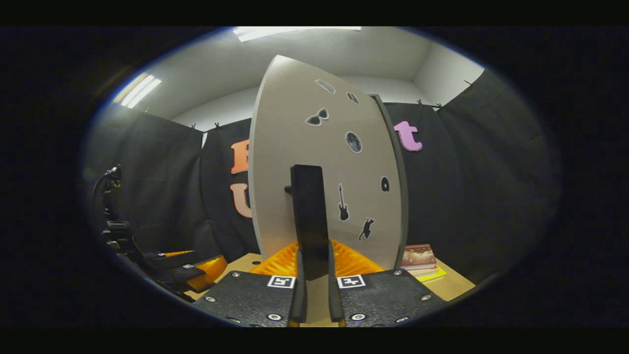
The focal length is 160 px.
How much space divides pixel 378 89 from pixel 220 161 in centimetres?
205.5

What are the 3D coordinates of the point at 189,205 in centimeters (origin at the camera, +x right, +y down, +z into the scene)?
(-87.9, 19.2, 81.9)

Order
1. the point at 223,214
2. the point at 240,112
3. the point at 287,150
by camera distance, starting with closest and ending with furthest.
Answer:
the point at 287,150 → the point at 223,214 → the point at 240,112

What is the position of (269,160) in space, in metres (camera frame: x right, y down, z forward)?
(-0.041, -0.021, 0.135)

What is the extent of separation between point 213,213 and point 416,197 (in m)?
1.37

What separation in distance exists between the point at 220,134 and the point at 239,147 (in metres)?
0.27

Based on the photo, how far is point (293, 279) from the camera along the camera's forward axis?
73mm

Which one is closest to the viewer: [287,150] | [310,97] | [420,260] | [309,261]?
[309,261]

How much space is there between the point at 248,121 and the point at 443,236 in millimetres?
1621

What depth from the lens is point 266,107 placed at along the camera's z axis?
0.456ft

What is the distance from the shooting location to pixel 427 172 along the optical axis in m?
0.80

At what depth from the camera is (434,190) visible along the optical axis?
0.77m

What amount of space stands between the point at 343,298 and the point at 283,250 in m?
0.08

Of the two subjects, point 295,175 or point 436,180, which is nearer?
point 295,175

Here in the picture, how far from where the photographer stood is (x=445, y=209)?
2.399ft

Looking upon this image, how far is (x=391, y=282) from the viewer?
0.06m

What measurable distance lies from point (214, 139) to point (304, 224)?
1.24 meters

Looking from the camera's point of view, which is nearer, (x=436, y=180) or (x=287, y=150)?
(x=287, y=150)

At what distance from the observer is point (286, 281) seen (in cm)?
6.9

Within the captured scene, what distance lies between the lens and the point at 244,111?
5.089ft

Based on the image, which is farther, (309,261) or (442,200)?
(442,200)

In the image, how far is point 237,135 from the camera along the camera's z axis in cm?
97.8

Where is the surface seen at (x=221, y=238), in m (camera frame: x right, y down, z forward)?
(-0.693, 0.482, 0.939)
